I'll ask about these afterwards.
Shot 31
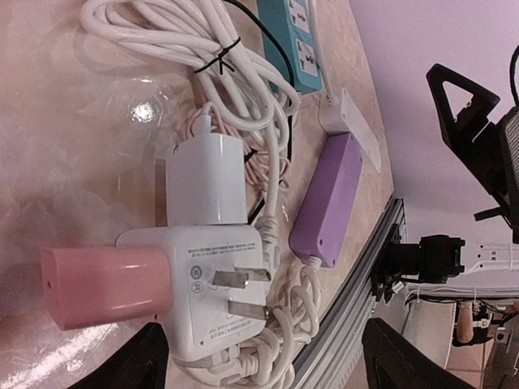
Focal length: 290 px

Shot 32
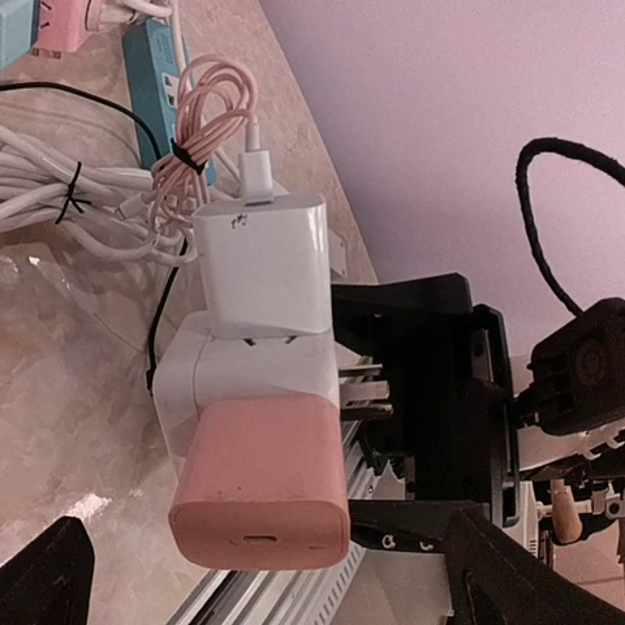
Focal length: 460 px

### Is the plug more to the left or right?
left

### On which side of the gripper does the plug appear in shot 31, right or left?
right

